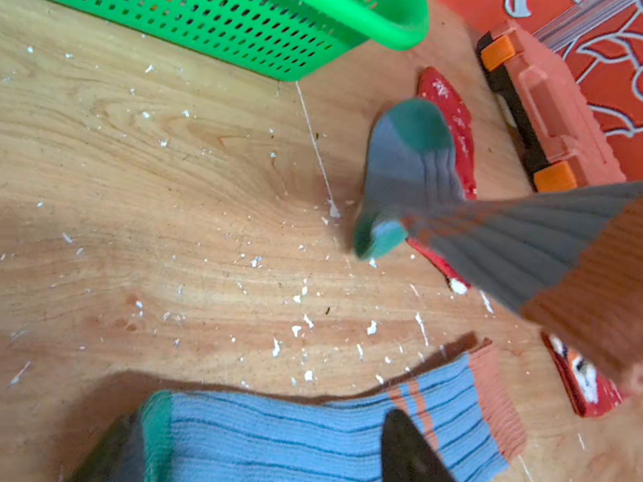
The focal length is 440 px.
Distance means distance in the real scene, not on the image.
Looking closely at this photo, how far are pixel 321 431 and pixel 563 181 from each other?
0.459 meters

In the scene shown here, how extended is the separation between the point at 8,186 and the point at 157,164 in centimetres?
7.2

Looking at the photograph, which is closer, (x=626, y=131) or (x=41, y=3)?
(x=41, y=3)

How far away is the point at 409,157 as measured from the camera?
37.7 cm

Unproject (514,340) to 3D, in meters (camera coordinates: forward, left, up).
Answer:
(0.420, -0.159, -0.076)

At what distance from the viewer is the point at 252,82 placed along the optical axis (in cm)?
29.9

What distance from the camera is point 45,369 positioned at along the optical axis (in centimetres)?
16.1

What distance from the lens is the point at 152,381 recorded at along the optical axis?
0.620 ft

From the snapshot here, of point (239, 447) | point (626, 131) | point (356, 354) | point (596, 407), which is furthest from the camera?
point (626, 131)

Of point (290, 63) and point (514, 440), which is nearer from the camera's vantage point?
point (290, 63)

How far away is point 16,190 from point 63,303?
0.050 meters

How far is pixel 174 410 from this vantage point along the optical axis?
0.179m

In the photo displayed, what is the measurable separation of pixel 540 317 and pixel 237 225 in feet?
0.487

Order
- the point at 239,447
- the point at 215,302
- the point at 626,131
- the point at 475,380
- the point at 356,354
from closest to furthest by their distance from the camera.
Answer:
the point at 239,447, the point at 215,302, the point at 356,354, the point at 475,380, the point at 626,131

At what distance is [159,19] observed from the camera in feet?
0.733

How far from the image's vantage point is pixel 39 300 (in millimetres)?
166

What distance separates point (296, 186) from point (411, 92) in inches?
9.02

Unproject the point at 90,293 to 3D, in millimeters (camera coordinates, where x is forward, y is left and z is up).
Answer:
(180, 98, -21)

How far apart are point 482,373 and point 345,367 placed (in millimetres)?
129

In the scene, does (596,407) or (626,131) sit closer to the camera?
(596,407)

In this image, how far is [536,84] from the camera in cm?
61.4

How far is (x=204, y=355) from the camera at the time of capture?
0.210 m

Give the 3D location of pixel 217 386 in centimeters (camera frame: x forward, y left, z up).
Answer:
(21.0, 5.0, -6.2)
